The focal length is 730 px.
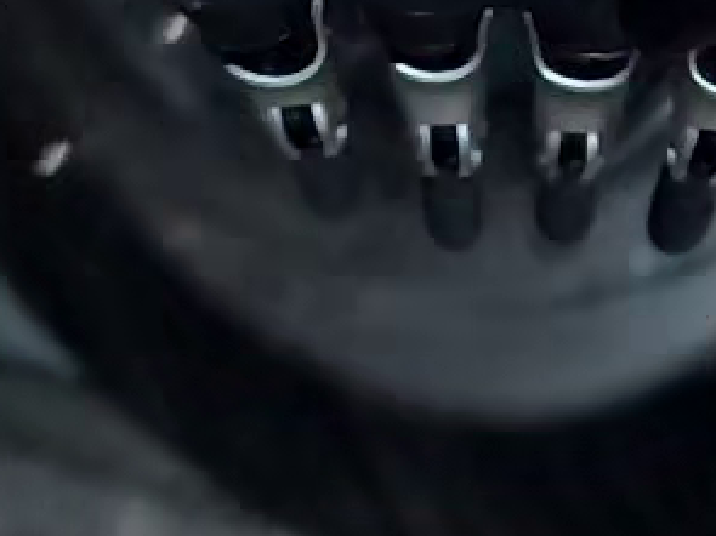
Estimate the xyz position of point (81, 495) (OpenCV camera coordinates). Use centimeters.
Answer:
(-18.9, 16.0, 53.2)

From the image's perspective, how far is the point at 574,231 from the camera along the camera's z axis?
0.21m

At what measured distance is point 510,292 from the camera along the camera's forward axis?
9.27 inches

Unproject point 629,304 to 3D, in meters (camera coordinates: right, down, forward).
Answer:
(0.086, 0.010, 0.224)

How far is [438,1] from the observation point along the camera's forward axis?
7.9 centimetres

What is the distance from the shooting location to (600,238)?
0.22 metres

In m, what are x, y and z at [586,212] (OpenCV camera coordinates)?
(0.059, -0.015, 0.190)

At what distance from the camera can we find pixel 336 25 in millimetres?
204

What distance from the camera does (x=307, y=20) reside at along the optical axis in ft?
0.32

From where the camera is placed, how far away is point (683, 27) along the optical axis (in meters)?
0.07

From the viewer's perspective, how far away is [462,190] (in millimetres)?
138

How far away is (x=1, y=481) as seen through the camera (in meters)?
0.52
